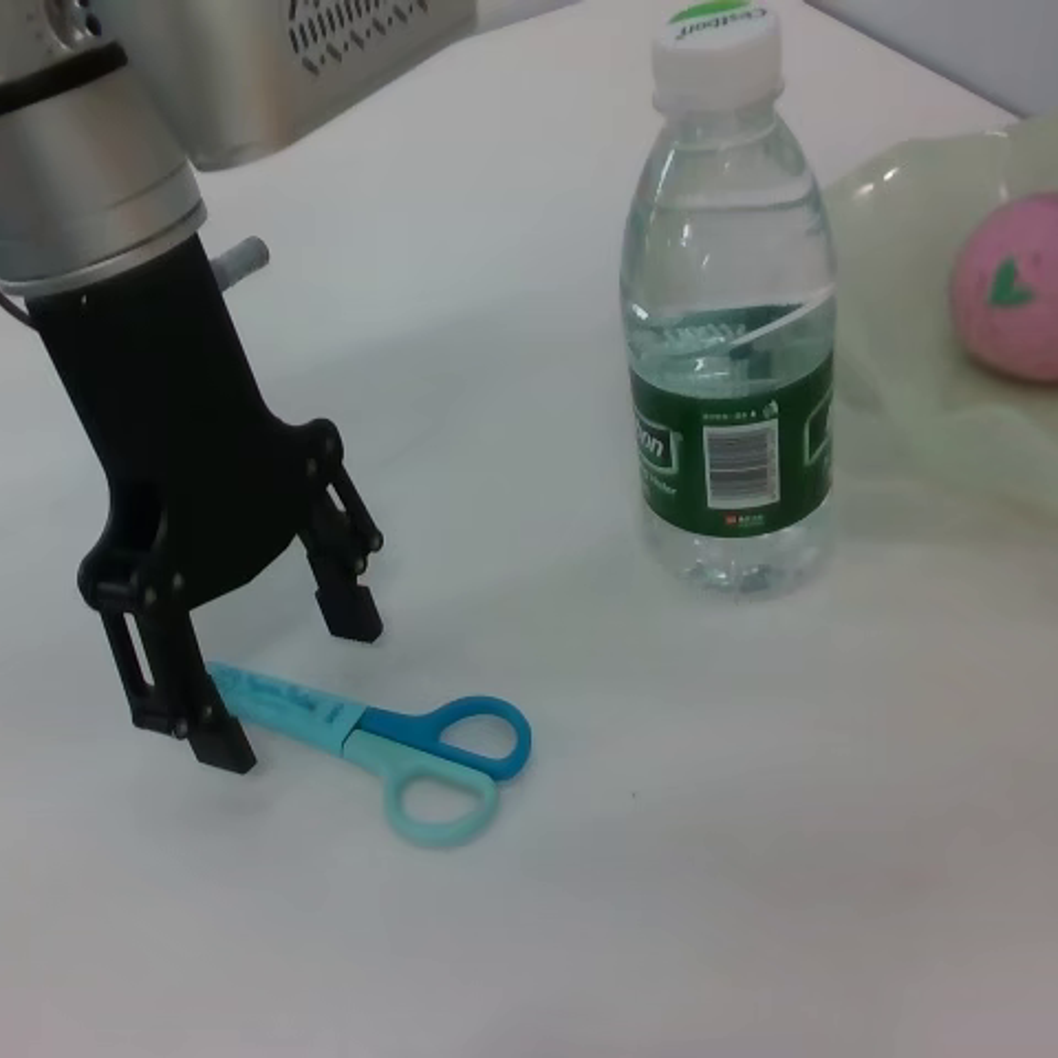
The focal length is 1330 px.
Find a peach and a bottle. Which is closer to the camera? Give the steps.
Peach: pixel (1023, 285), depth ≈ 45.3 cm
Bottle: pixel (735, 333), depth ≈ 36.9 cm
Depths: 36.9 < 45.3
Answer: bottle
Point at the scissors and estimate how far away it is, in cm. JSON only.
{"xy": [391, 735], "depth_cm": 41.5}
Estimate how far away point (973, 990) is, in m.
0.322
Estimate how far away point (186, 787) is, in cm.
42.1
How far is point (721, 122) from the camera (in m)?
0.344
